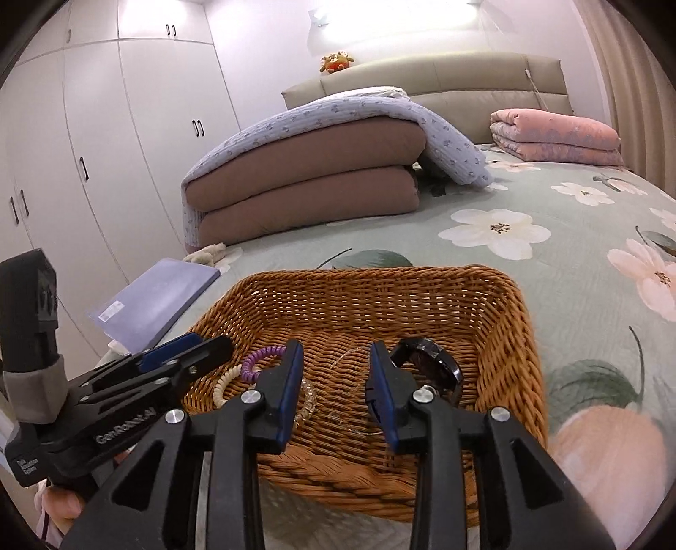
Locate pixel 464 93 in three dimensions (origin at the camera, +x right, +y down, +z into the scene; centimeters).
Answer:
(73.2, -108.5, 107.0)

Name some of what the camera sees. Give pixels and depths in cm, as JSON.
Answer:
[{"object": "black watch", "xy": [431, 359], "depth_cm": 14.8}]

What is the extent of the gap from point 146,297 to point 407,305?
47.7 centimetres

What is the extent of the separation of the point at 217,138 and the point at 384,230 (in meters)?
1.672

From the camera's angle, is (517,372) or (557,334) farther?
(557,334)

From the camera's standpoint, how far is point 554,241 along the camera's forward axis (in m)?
0.290

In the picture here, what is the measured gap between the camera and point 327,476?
9.6 centimetres

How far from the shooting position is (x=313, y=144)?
1.666 feet

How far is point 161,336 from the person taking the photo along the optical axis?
36.2cm

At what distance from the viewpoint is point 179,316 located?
1.323ft

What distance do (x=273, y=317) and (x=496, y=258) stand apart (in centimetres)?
29.7

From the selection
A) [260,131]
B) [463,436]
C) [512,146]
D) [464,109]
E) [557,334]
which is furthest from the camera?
[464,109]

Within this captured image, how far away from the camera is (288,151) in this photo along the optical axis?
0.523 meters

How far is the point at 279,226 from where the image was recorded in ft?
2.007

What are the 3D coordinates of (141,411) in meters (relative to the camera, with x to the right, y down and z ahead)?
(-0.084, 0.055, 0.078)

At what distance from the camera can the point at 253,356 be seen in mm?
224

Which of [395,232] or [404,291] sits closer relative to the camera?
[404,291]

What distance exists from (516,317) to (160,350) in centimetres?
25.7
